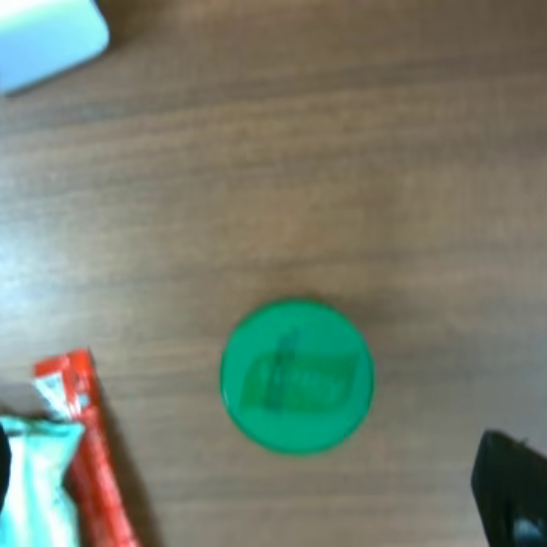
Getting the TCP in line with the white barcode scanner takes 12.7 cm to the left and 7.4 cm up.
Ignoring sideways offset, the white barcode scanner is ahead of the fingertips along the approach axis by 21.4 cm.
